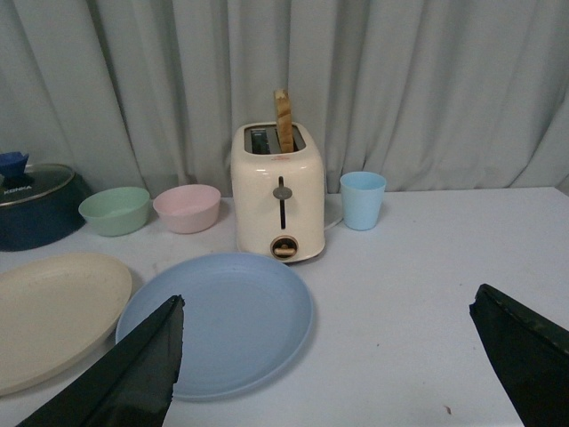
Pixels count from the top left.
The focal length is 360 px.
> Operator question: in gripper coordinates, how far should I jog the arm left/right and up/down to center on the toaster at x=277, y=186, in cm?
The alignment correction needed for the toaster at x=277, y=186 in the tool frame is 1.9cm left and 12.8cm down.
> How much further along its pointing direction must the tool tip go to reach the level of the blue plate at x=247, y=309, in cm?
The blue plate at x=247, y=309 lies ahead of the gripper tips, along the gripper axis, by 25.9cm.
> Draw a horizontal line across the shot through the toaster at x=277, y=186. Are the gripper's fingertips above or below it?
The gripper's fingertips appear below the toaster at x=277, y=186 in the shot.
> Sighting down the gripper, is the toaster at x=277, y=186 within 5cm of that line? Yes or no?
no
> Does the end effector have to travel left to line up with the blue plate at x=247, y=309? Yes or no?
yes
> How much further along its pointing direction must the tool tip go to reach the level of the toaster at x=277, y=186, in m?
The along-axis distance from the fingertips to the toaster at x=277, y=186 works out to 0.348m.
